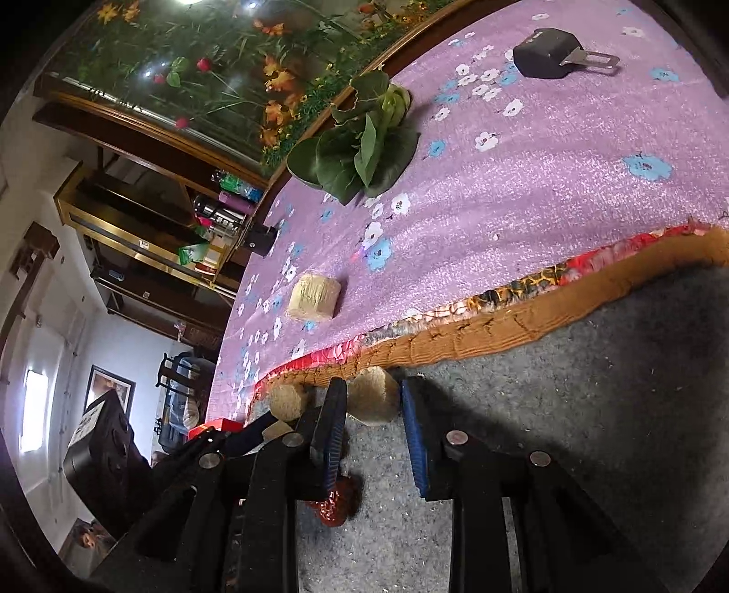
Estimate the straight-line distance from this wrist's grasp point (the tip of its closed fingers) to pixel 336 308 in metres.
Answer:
0.100

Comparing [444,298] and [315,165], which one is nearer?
[444,298]

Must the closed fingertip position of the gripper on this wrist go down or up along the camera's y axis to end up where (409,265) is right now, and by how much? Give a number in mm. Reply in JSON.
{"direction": "up", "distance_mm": 65}

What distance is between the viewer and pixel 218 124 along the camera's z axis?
40.90 inches

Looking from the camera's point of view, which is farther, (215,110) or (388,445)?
(215,110)

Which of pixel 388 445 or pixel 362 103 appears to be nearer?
pixel 388 445

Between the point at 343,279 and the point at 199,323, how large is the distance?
411.1 cm

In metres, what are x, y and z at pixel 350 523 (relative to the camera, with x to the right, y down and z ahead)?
(-0.012, 0.113, 0.121)

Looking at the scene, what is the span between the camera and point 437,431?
0.084 meters

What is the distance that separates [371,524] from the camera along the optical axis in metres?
0.111

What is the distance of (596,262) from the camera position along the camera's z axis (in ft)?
0.228

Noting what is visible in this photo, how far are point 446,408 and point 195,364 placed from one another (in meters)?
3.892

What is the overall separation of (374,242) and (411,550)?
0.195 meters

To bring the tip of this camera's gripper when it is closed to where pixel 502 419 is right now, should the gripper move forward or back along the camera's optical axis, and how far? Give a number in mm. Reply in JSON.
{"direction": "back", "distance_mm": 42}

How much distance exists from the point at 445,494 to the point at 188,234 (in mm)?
2506

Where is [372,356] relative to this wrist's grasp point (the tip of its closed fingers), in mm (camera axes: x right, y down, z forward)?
(-1, -14, 19)

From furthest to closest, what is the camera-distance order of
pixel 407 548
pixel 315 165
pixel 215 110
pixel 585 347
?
pixel 215 110, pixel 315 165, pixel 407 548, pixel 585 347

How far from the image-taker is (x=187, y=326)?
374.1 cm

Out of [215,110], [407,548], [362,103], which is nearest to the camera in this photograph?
[407,548]

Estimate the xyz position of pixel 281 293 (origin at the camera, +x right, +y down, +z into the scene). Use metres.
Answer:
(-0.113, -0.026, 0.339)

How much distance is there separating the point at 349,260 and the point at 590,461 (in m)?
0.210

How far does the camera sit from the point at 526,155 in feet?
0.392

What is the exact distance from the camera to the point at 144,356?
3810 mm

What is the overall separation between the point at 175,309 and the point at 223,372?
3.737 metres

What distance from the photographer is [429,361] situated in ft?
0.385

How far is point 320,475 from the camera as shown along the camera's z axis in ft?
0.230

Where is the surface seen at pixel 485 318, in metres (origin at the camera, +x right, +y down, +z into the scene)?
(0.044, 0.002, 0.103)
